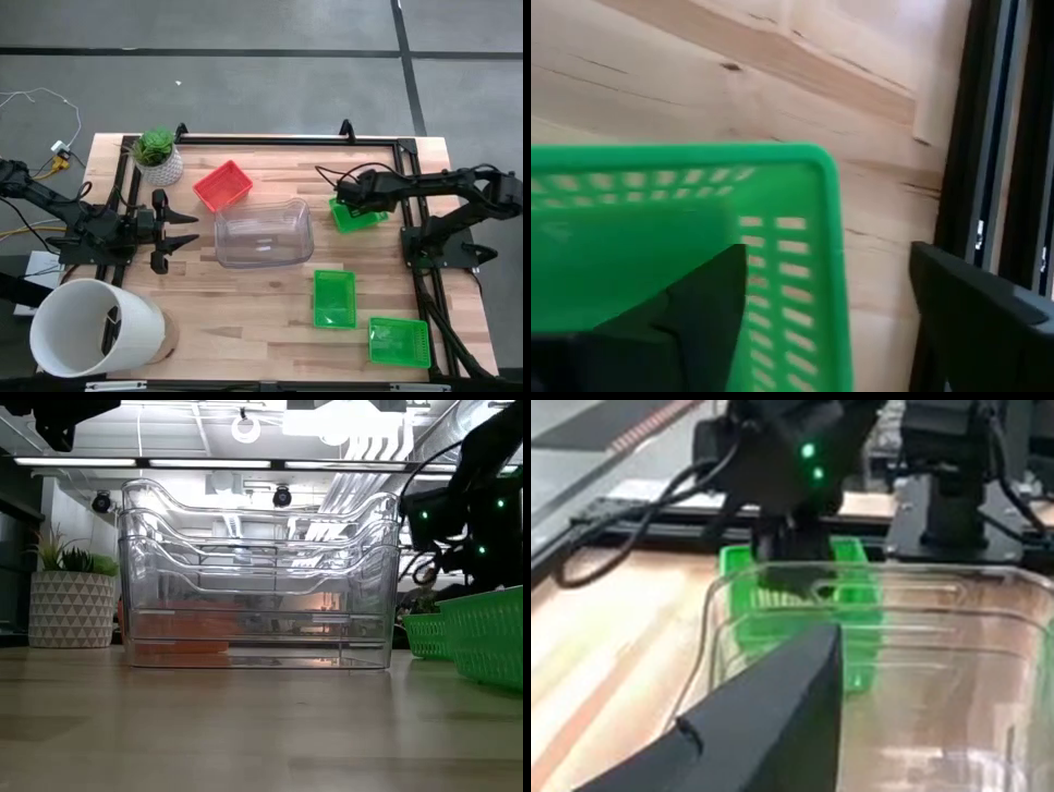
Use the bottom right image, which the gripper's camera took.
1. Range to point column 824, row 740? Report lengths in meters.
around 0.09 m
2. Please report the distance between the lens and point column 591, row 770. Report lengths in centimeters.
around 54 cm
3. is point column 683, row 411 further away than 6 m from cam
no
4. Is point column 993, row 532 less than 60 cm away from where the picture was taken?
no
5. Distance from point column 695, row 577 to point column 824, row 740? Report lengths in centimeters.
around 69 cm
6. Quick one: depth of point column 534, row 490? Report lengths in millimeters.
around 3419 mm
